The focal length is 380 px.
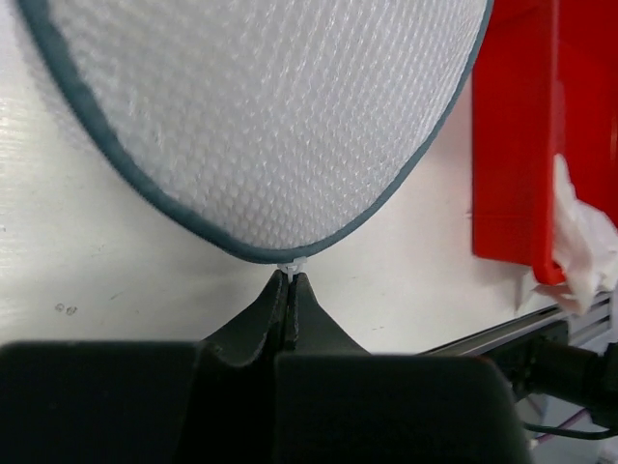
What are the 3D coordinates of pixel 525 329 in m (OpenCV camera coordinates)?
(0.261, 0.113, 0.447)

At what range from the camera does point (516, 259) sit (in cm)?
34.1

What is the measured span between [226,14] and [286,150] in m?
0.04

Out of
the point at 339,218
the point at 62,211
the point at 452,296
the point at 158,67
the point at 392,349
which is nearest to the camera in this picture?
the point at 158,67

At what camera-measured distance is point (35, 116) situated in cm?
17.1

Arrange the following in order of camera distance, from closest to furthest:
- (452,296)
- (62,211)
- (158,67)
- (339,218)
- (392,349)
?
(158,67)
(339,218)
(62,211)
(392,349)
(452,296)

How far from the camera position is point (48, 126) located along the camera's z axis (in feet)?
0.57

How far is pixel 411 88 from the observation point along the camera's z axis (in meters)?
0.12

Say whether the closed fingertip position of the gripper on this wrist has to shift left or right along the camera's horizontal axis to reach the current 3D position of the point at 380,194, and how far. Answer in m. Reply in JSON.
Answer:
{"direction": "right", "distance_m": 0.031}

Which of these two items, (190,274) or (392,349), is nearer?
(190,274)

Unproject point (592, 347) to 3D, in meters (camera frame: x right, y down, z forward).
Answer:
(0.454, 0.180, 0.596)

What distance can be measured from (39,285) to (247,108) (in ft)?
0.46

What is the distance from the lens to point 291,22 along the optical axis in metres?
0.10

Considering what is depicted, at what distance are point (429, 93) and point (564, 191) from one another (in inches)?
10.80

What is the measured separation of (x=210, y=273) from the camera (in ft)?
0.73

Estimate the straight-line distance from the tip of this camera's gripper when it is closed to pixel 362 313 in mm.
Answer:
162

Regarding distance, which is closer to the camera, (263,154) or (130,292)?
(263,154)

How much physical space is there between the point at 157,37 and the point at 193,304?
0.16 meters

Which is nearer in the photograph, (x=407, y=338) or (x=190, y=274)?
(x=190, y=274)

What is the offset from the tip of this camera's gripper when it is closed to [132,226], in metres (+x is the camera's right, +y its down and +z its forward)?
(-0.086, -0.022, 0.048)

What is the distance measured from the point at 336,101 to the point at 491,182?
29.4cm

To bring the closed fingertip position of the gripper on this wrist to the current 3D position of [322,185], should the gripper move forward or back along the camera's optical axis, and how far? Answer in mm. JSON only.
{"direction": "back", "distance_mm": 28}

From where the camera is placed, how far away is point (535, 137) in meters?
0.31

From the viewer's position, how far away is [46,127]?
174 mm

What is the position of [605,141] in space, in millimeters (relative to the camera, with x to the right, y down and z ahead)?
(466, -145, 583)

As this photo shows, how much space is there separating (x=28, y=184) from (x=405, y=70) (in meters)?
0.17

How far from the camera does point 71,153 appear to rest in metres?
0.18
